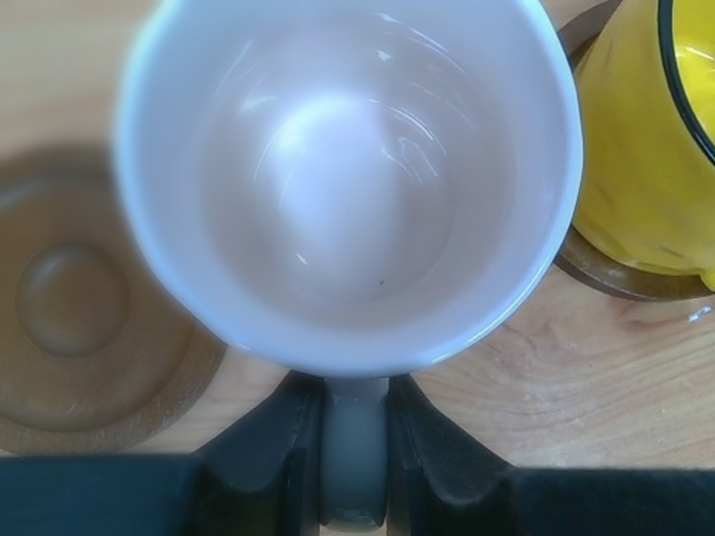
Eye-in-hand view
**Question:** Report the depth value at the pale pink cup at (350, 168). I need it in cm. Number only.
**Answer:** 13.8

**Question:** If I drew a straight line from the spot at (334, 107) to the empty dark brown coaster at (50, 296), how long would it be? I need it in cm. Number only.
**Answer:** 12.7

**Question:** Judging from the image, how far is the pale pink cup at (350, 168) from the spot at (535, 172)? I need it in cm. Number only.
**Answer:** 4.5

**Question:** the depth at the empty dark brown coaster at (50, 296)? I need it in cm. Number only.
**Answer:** 19.3

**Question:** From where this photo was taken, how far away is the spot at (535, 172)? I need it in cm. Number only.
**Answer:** 11.4

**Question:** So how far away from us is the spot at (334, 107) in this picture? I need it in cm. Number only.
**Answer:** 13.7

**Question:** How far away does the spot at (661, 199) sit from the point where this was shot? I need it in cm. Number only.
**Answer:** 13.2

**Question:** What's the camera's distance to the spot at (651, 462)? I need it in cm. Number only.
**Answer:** 19.0

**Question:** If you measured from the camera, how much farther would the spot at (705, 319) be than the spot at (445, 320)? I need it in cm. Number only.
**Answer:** 8.8

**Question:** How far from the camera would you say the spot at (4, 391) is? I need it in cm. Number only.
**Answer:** 18.7

